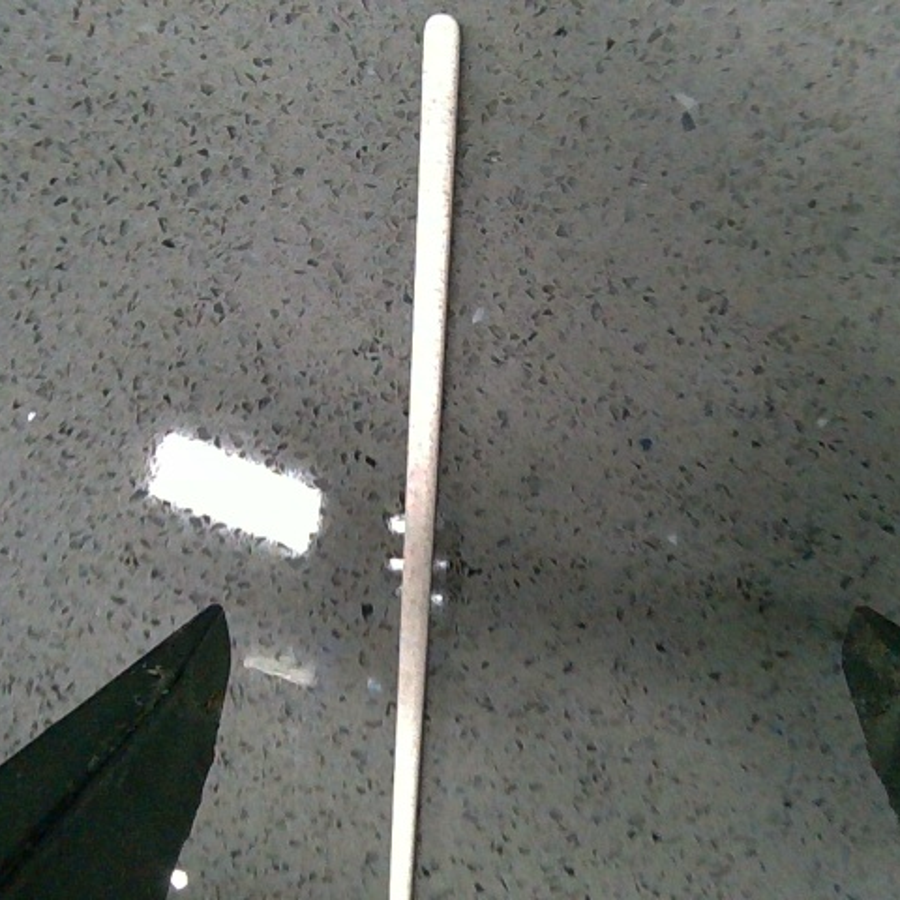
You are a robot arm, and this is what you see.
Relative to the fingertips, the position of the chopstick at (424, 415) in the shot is higher.
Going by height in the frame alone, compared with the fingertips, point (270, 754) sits lower.
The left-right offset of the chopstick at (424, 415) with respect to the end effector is 1.6 centimetres left.
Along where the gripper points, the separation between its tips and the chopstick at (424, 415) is 6.4 centimetres.
